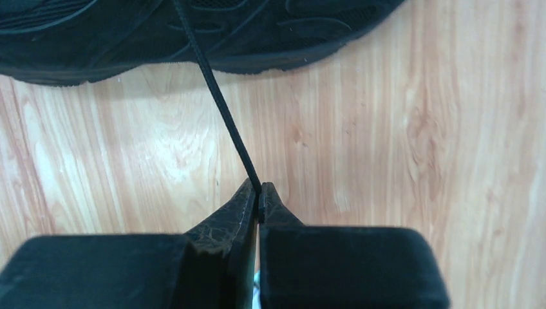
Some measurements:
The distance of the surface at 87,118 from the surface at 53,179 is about five centimetres.
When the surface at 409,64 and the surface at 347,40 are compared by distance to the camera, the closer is the surface at 347,40.
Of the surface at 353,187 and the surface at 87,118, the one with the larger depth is the surface at 353,187.
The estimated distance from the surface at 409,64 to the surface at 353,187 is eleven centimetres.
